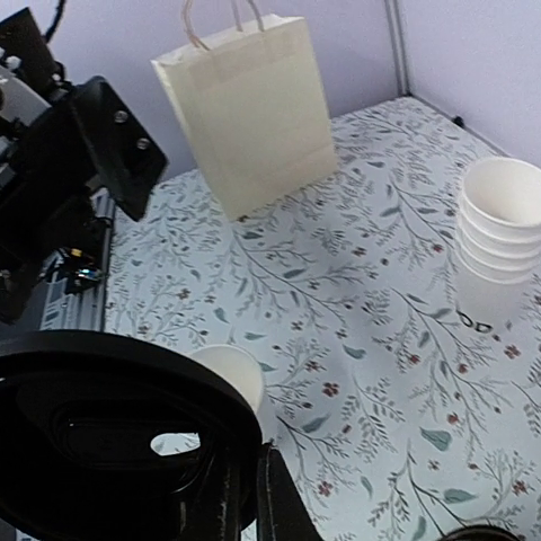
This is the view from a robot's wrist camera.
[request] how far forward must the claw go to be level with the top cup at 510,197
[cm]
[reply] Approx. 22.1 centimeters.
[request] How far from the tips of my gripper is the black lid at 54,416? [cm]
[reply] Approx. 5.4 centimeters.
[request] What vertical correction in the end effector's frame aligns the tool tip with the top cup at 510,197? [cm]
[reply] 2.3 centimeters up.
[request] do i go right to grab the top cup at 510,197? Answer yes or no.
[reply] Yes.
